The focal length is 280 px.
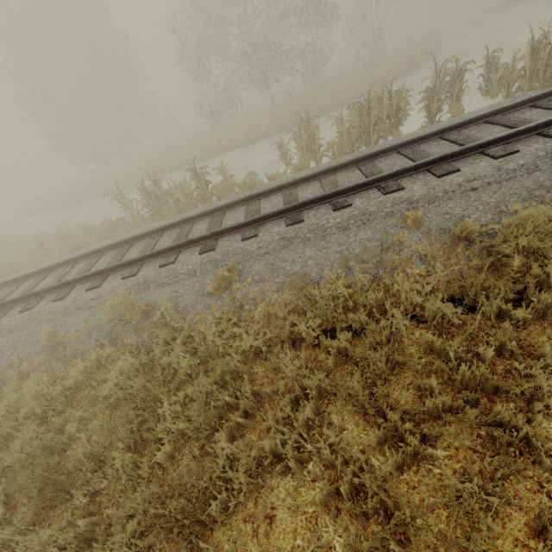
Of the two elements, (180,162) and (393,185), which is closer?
(393,185)

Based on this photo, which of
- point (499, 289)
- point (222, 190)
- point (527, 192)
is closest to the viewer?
point (499, 289)

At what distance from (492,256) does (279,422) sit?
11.9 feet

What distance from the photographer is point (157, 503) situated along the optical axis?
2660 mm

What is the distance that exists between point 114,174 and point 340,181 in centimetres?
2686

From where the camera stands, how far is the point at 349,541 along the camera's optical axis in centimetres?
234

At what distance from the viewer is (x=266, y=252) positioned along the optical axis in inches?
213

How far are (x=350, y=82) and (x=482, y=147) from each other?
2148 cm

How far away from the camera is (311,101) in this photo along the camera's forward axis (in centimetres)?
2217

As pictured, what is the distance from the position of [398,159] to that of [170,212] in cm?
760

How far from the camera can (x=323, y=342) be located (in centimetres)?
367

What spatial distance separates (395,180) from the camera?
554 centimetres

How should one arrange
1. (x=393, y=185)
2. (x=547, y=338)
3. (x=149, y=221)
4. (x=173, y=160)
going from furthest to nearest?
(x=173, y=160) → (x=149, y=221) → (x=393, y=185) → (x=547, y=338)

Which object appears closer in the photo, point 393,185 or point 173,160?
point 393,185

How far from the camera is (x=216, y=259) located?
5.69 metres

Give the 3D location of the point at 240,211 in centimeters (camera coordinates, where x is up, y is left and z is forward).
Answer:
(169, 94, 725)

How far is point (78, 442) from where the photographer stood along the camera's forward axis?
13.4 ft

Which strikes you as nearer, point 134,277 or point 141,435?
point 141,435

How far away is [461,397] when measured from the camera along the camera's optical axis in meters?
2.67

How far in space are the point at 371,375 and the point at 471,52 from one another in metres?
24.8

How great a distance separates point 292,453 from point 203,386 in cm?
169
